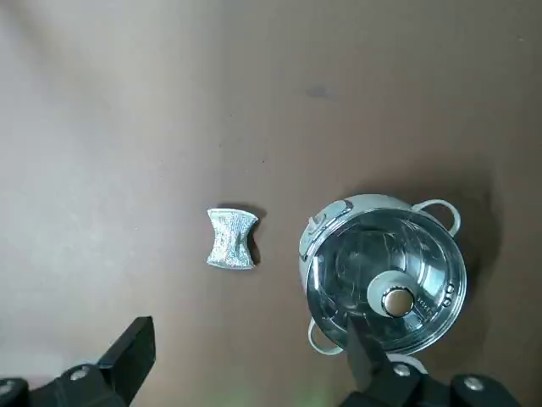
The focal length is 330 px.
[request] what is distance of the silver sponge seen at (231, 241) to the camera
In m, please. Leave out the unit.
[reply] 0.617
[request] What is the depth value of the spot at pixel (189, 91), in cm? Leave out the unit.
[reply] 59.1
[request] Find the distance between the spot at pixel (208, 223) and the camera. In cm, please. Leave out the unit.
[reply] 62.8
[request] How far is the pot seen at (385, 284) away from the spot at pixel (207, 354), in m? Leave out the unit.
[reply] 0.416
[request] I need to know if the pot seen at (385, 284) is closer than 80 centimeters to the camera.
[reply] Yes
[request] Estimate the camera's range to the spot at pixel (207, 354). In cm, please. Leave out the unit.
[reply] 67.3
